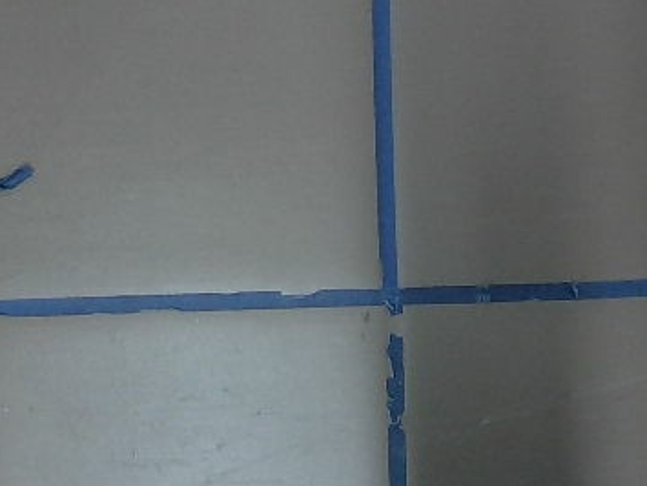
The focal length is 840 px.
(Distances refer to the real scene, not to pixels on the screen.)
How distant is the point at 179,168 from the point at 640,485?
0.321 meters

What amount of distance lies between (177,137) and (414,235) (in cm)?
14.5

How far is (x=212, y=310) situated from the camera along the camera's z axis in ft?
1.593

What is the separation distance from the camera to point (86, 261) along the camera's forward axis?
0.490 meters

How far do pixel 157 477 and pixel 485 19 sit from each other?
0.321 m

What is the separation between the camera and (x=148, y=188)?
1.597 feet

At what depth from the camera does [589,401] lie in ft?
1.549

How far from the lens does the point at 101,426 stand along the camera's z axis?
1.608 ft

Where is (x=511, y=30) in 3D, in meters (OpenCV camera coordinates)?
(0.105, -0.119, 0.473)

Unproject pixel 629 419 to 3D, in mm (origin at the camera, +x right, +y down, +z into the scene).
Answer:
(176, 102, 471)

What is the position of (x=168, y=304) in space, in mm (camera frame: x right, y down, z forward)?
(-88, 36, 487)

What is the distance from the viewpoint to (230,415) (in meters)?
0.485

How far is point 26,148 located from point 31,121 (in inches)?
0.62

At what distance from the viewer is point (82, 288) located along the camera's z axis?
0.490 metres

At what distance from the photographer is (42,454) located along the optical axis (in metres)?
0.493

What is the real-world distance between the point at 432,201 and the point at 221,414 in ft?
0.565

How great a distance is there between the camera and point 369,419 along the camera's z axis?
48.0 cm

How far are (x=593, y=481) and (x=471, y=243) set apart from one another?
0.511 ft
